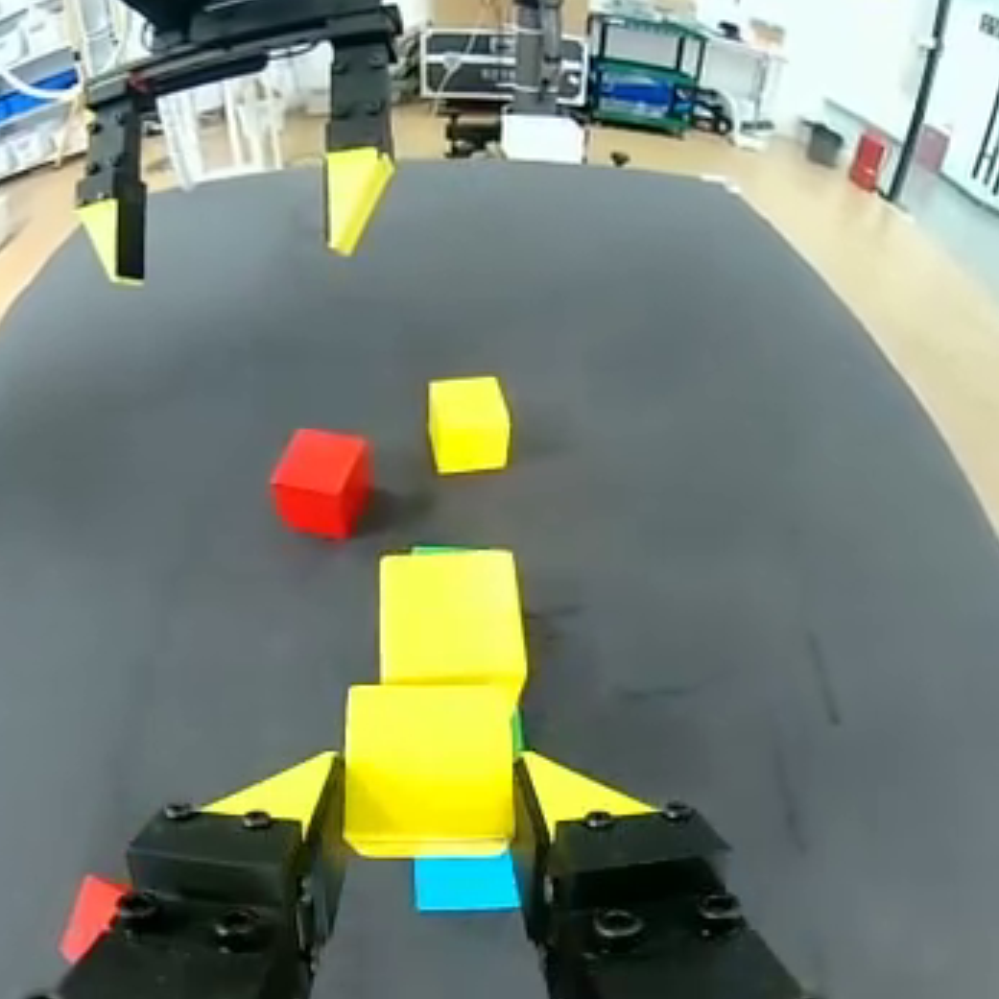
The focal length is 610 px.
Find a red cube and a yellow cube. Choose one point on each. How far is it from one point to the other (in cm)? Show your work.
Red cube: pixel (321, 482), depth ≈ 22.9 cm
Yellow cube: pixel (467, 418), depth ≈ 25.1 cm
Difference across the image ≈ 6.3 cm
Depth difference = 25.1 - 22.9 = 2.2 cm
Straight-line distance = √(difference across the image² + depth difference²) = √(6.3² + 2.2²) = 6.7 cm
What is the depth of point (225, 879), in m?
0.064
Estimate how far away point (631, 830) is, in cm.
7.4
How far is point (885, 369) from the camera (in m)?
0.336
